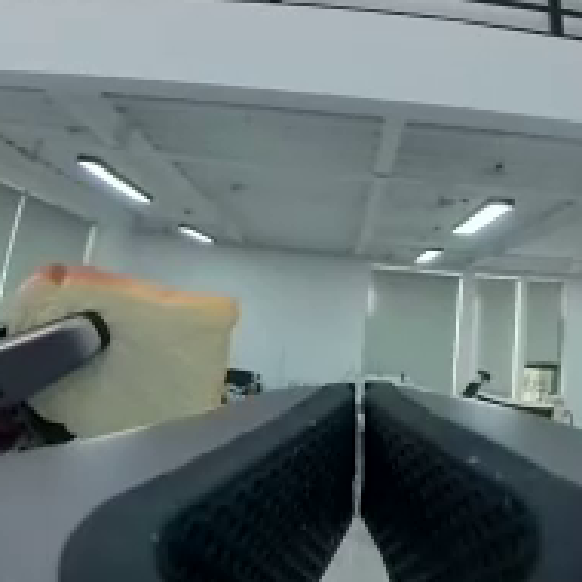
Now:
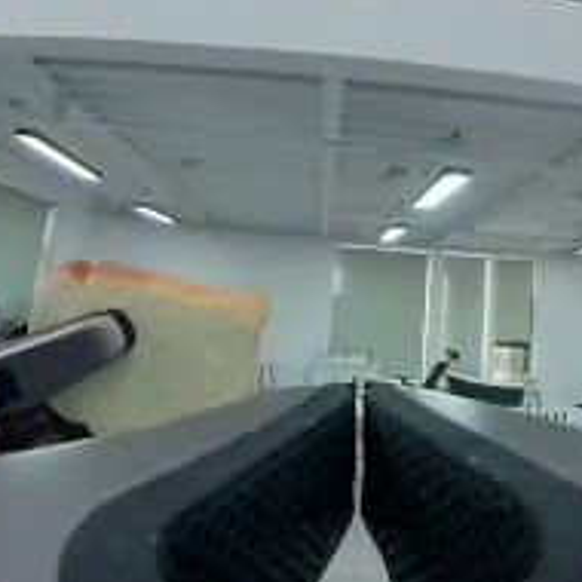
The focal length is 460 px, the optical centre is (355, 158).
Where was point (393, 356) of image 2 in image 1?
[425, 375]
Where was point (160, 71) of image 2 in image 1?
[221, 106]
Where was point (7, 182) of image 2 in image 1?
[53, 201]
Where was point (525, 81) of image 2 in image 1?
[566, 124]
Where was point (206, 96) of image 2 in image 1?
[262, 128]
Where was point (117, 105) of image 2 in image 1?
[175, 134]
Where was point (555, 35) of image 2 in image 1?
out of view
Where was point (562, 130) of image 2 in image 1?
out of view
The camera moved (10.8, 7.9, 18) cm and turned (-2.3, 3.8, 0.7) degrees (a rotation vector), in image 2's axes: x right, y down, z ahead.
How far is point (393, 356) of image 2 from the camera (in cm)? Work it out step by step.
Same point in image 1: (425, 375)
Lens distortion: too large to triangulate
Estimated depth: about 677.6 cm
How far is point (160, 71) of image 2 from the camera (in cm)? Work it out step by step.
Same point in image 1: (221, 106)
Lens distortion: too large to triangulate
Estimated depth: about 255.4 cm
